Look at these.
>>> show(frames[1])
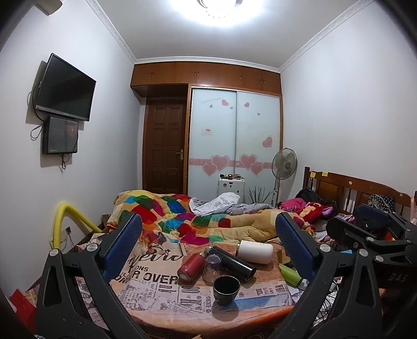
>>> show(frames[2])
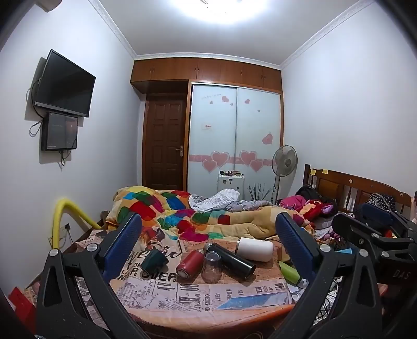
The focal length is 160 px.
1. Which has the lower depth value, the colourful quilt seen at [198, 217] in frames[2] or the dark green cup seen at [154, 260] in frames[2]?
The dark green cup.
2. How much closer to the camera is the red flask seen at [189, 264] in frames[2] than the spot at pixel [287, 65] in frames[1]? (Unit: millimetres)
1546 mm.
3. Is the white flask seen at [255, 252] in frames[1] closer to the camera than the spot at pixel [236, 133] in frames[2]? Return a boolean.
True
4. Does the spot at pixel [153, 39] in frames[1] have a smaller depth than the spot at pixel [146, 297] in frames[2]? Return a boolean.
False
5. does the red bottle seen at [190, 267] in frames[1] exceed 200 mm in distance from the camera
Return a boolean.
True
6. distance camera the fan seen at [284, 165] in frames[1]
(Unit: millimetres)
1956 mm.
